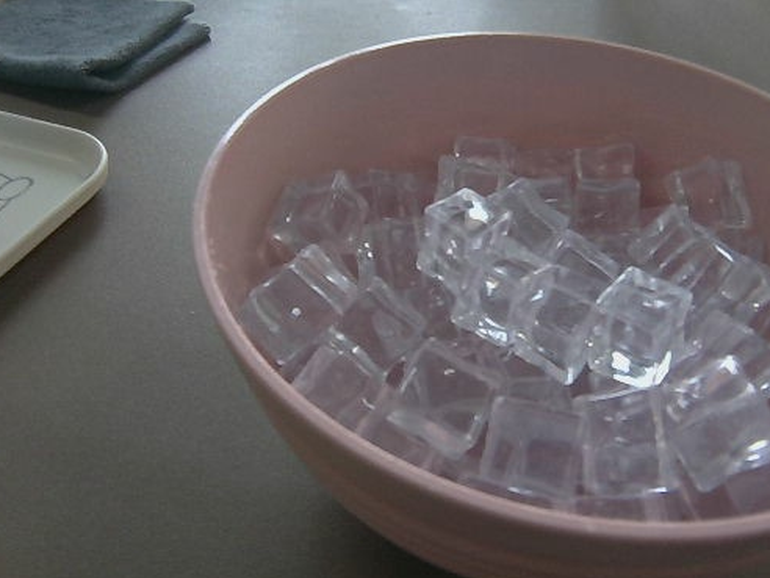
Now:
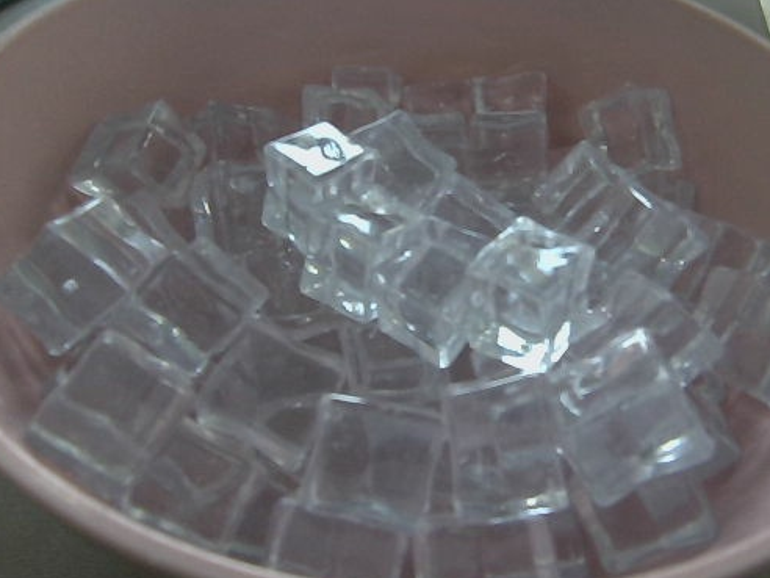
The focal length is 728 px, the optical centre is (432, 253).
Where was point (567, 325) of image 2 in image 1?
[669, 353]
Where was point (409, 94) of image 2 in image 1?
[519, 161]
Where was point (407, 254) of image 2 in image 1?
[540, 294]
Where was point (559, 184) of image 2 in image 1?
[651, 239]
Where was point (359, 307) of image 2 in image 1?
[501, 335]
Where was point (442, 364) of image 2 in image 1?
[568, 380]
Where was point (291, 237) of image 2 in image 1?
[440, 277]
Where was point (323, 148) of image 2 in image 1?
[469, 209]
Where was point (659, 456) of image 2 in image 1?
[747, 455]
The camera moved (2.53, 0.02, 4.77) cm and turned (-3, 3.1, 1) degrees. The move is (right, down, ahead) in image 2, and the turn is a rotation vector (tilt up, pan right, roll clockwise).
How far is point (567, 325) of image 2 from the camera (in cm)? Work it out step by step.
In image 1: (669, 353)
Lens distortion: small
Corrected for the turn = (669, 353) rotated by (3, -3.1, -1) degrees = (626, 309)
Shift in x = 626 - 567 = 59 px
Pixels from centre = 626 - 432 = 194 px
Depth = (focal length · move right - pixels from centre · move ahead) / shift = (728 · 2.53 - 194 · 4.77) / 59 = (1841.84 - 925.38) / 59 = 916.46 / 59 = 15.5 cm
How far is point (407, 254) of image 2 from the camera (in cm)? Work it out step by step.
In image 1: (540, 294)
Lens distortion: small
Corrected for the turn = (540, 294) rotated by (3, -3.1, -1) degrees = (500, 254)
Shift in x = 500 - 407 = 93 px
Pixels from centre = 500 - 432 = 68 px
Depth = (focal length · move right - pixels from centre · move ahead) / shift = (728 · 2.53 - 68 · 4.77) / 93 = (1841.84 - 324.36) / 93 = 1517.48 / 93 = 16.3 cm
